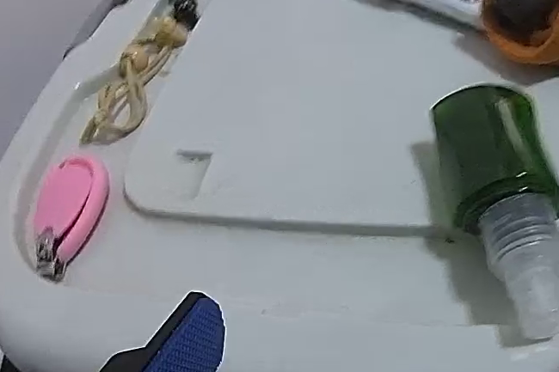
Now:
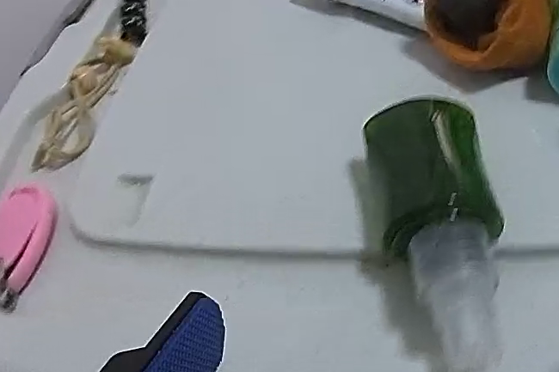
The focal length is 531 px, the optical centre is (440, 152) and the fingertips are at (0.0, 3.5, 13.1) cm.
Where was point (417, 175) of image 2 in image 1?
[485, 155]
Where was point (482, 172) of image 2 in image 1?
[545, 154]
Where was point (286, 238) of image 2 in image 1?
[351, 214]
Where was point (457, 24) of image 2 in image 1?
[512, 21]
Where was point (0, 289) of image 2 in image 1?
[48, 259]
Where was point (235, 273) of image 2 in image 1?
[297, 247]
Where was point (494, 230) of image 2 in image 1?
out of view
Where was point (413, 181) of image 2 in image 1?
[481, 161]
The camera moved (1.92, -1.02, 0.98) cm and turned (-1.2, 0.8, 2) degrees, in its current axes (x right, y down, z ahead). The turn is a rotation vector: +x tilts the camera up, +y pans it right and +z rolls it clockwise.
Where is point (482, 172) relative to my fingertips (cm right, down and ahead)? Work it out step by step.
Same point in image 1: (545, 154)
Lens distortion: small
Without the rotation = (545, 154) rotated by (1.2, -0.8, -2) degrees = (537, 139)
Disparity in x = 537 − 482 = 55 px
Pixels from centre = 537 − 440 = 97 px
Depth = (focal length × move right − pixels from centre × move ahead) / disparity = (531 × 1.92 − 97 × 0.98) / 55 = (1019.52 − 95.06) / 55 = 924.46 / 55 = 16.8 cm
Right of the camera = (x − centre x) × depth / focal length = (482 − 440) × 16.8 / 531 = 1.3 cm
Down from the camera = (y − centre y) × depth / focal length = (172 − 152) × 16.8 / 531 = 0.6 cm
Offset = (right, down, depth) − fingertips = (1.3, 0.6, 16.8) − (0.0, 3.5, 13.1) = (1.3, -2.9, 3.7) cm
Between the fingers? no
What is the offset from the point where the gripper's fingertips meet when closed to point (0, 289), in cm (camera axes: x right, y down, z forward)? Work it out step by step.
Same point in image 1: (48, 259)
Lens distortion: too large to triangulate
Estimated depth ≈ 14.2 cm
Right of the camera ≈ -16.5 cm
Down from the camera ≈ 5.1 cm
Offset = (right, down, depth) − fingertips = (-16.5, 5.1, 14.2) − (0.0, 3.5, 13.1) = (-16.5, 1.6, 1.1) cm
Between the fingers? no
